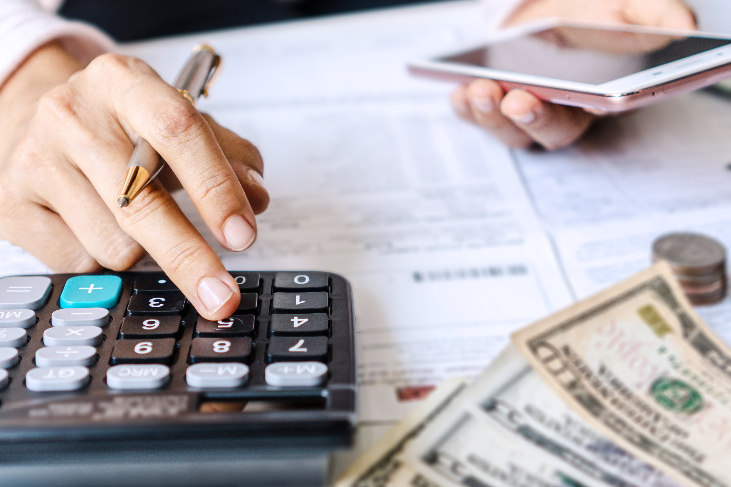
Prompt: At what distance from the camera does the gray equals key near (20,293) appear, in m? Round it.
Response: 0.36 m.

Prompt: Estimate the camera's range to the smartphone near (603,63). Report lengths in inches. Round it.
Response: 17 in.

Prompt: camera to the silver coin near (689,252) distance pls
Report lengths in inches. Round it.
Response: 16 in.

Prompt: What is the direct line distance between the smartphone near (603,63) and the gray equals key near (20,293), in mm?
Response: 218 mm.

